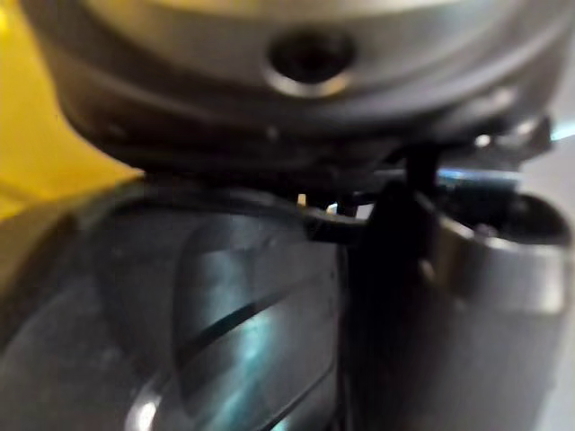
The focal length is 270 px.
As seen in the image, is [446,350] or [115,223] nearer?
[446,350]

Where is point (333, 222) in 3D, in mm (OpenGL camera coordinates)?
(11, 3, -88)

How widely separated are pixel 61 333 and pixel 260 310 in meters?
0.063

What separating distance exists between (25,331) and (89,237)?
37 mm

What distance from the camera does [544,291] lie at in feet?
0.129

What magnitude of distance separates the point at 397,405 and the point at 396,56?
0.196 ft

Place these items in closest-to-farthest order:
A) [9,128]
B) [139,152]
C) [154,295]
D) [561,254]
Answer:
[561,254], [139,152], [154,295], [9,128]

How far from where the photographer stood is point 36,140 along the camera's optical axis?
13.1cm

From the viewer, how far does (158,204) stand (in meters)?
0.081

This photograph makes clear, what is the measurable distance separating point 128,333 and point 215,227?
0.041 meters

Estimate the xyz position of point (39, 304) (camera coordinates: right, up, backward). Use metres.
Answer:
(-0.083, -0.023, -0.085)

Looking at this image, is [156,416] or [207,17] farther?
[156,416]

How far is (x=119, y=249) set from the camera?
0.081 metres

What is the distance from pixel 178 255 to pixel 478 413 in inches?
3.45

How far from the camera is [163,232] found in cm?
8.7

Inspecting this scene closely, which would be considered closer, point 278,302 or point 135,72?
point 135,72

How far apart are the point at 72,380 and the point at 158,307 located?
0.027m

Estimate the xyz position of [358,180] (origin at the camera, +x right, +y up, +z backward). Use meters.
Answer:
(0.013, 0.011, -0.060)

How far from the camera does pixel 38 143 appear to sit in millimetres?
132

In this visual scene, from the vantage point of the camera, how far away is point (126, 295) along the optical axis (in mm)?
83

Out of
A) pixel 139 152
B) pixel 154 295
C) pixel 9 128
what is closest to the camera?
pixel 139 152

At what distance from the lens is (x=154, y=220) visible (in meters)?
0.085

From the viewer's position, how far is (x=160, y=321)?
89mm
